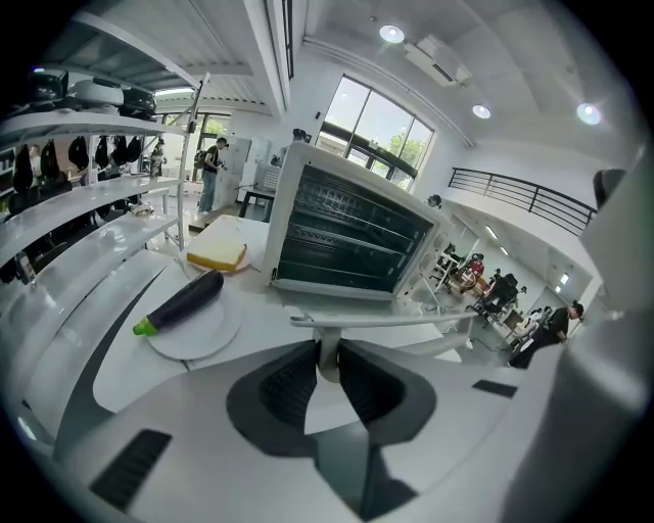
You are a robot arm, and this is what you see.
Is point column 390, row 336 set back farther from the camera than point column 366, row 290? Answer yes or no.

No

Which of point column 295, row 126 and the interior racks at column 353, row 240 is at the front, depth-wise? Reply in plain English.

The interior racks at column 353, row 240.

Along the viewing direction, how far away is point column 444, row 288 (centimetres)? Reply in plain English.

It's 332 cm away.

